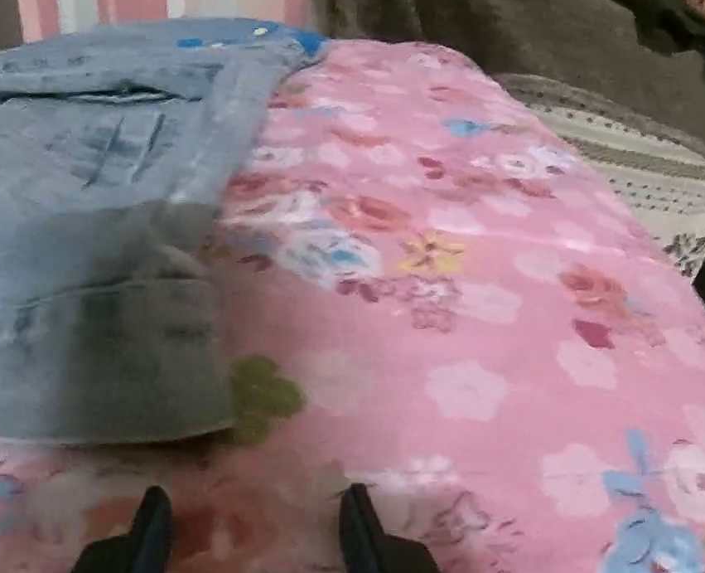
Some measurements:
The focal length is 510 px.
From where this photo was taken, how far away is pixel [83, 64]? (in centimetres) Roughly is fine. Answer in JSON.
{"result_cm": 38}
How far does the floral bed at [500, 356] lie from the point of view of this shot? (in centimetres) Roughly is fine. Answer in JSON.
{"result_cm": 17}
Is pixel [274, 389] at less than 20 centimeters from the camera? Answer in JSON.
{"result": true}
How far into the scene is pixel [610, 116], counting from the camera? (in centimetres) Roughly is fine. Answer in JSON.
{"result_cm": 66}
Is pixel [113, 228] less than 30 centimeters out from the lens? Answer in JSON.
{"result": true}
Farther one, pixel [213, 557] or pixel [384, 50]? Answer in JSON.
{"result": "pixel [384, 50]"}
distance camera pixel [627, 472]
(in centimetres) Roughly is fine. Answer in JSON.
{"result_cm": 13}
Report the point-to-point distance between the floral bed at [500, 356] and pixel [610, 116]. (in centimetres) Roughly is fine. Answer in JSON.
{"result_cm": 66}
